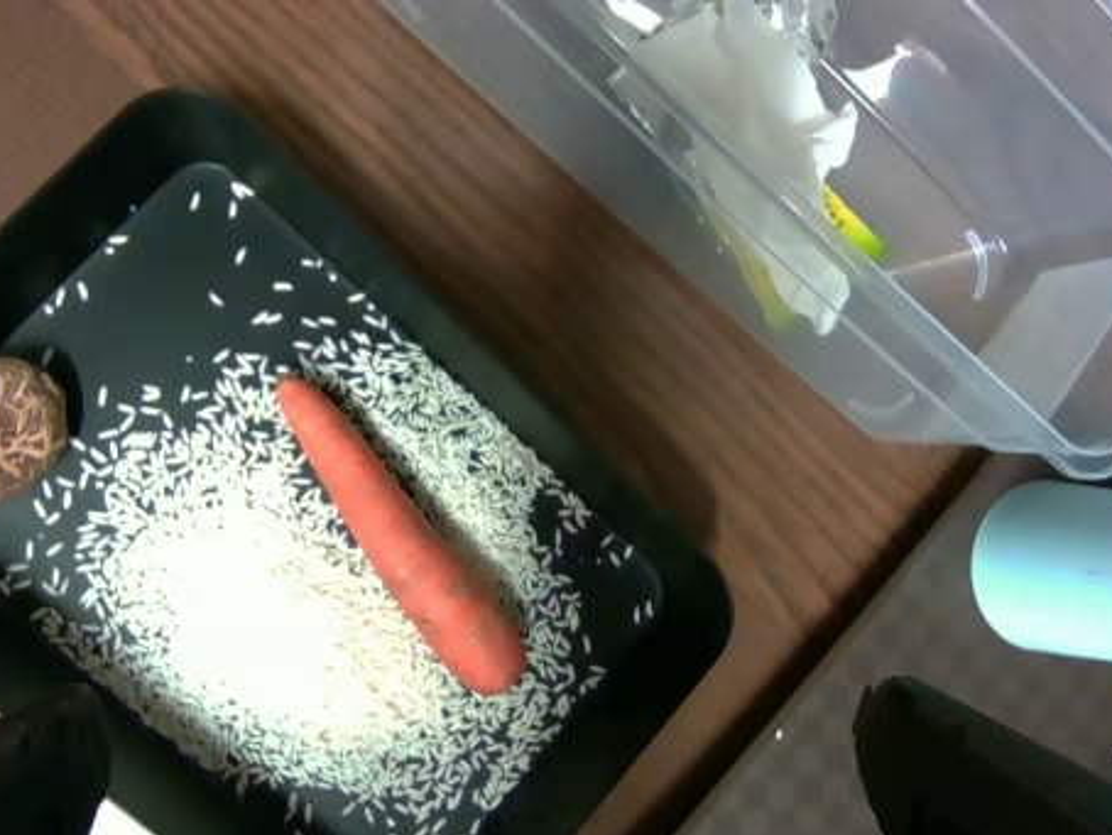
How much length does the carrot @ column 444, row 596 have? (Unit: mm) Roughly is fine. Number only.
135
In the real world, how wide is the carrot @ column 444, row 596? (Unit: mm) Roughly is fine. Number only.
23
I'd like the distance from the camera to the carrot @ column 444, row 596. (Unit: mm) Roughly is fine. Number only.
277
